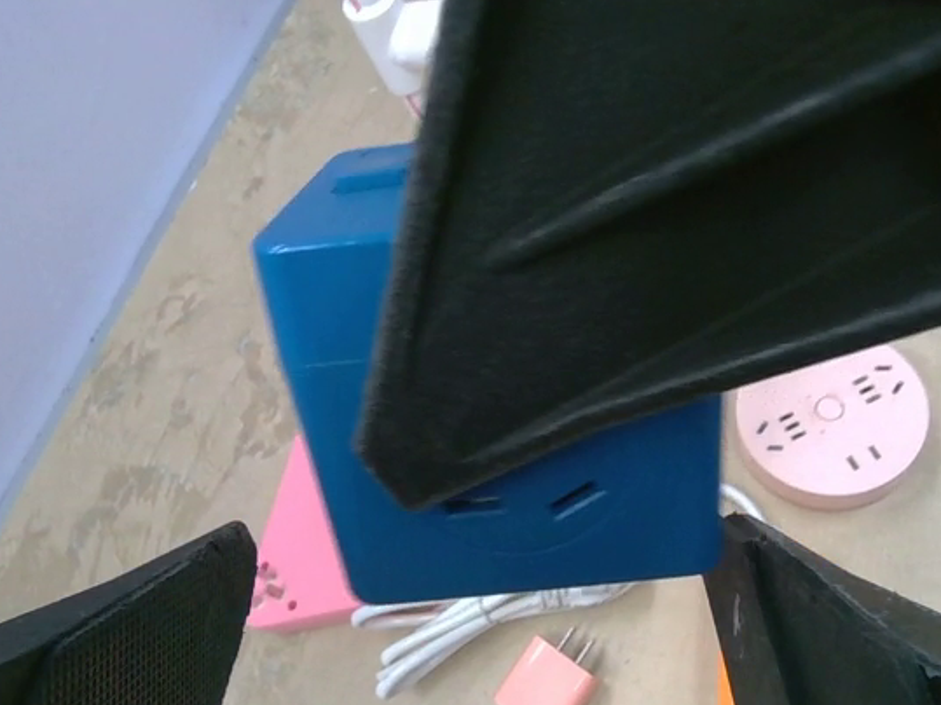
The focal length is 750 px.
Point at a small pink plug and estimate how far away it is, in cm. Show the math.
Pixel: (543, 684)
Edge pixels: (521, 660), (586, 703)
Span in pixels = sqrt((586 - 521)^2 + (703 - 660)^2) = 78 px
Physical span ≈ 4.1 cm
Depth = focal length * physical span / span in pixels = 750 * 4.1 / 78 = 39.4 cm
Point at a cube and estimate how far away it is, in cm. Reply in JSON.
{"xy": [521, 548], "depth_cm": 10.8}
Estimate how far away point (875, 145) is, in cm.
7.1
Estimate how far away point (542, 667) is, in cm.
40.0
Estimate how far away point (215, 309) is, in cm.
60.5
